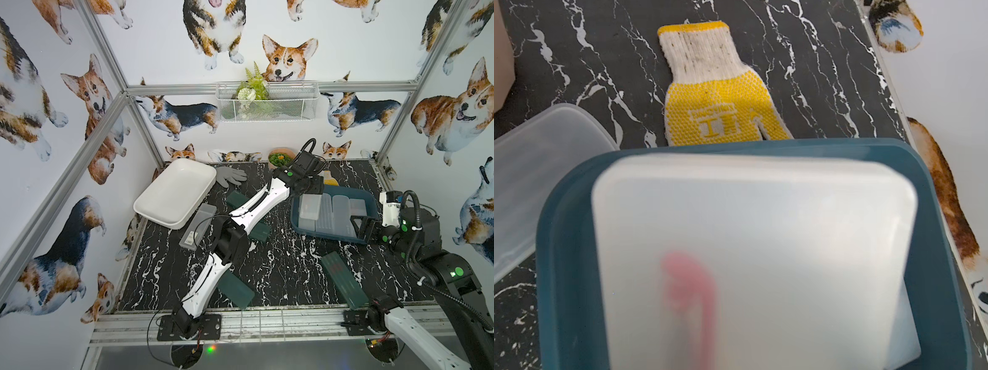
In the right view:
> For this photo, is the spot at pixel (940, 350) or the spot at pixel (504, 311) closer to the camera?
The spot at pixel (504, 311)
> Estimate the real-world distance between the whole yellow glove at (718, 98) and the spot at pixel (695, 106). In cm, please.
2.5 cm
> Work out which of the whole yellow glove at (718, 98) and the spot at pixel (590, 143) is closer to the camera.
The spot at pixel (590, 143)
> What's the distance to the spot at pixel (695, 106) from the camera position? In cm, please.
29.3 cm
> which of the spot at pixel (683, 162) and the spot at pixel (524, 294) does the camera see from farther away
The spot at pixel (524, 294)
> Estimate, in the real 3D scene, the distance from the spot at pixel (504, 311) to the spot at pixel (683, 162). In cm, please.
22.9 cm
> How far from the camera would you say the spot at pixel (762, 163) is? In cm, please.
6.5 cm
